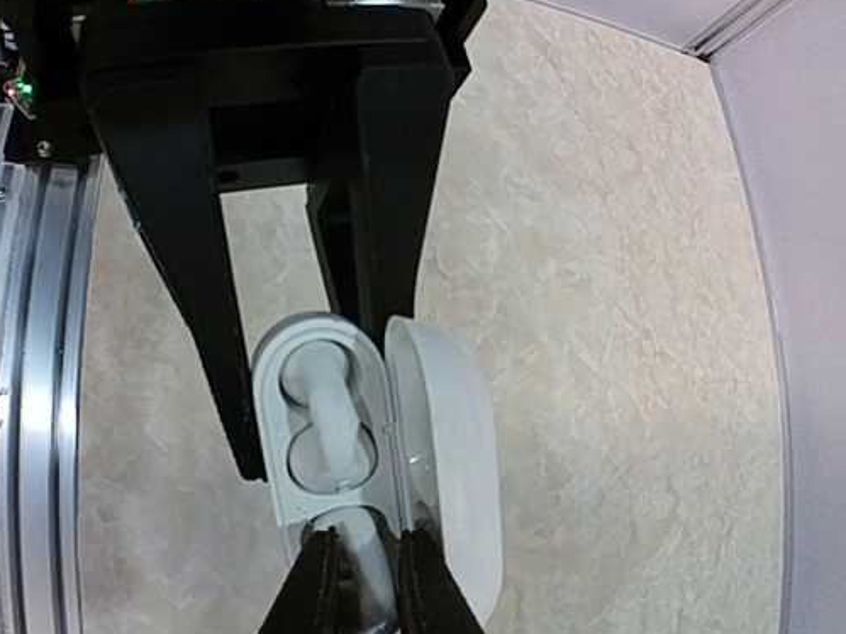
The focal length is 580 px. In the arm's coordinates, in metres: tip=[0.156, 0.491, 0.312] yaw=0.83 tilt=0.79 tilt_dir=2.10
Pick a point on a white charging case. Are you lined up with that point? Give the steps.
White charging case: at (423, 404)
Where the gripper would land if lowered vertically: (366, 555)
Gap right in the image ≈ 0.005 m
Gap up in the image ≈ 0.027 m
Image right, in the arm's axes = (cos(yaw), sin(yaw)) = (cos(0.83), sin(0.83)) = (0.675, 0.738)
Image up, in the arm's axes = (-sin(yaw), cos(yaw)) = (-0.738, 0.675)
Move = gap right × image right + gap up × image up = 0.005 × (0.675, 0.738) + 0.027 × (-0.738, 0.675) = (-0.017, 0.022) m
New position = tip + move = (0.156, 0.491) + (-0.017, 0.022) = (0.139, 0.513) m
Distance to move = √((-0.017)² + 0.022²) = 0.028 m
Lined up (within 0.02 m)? 0.028 ≥ 0.02, so no
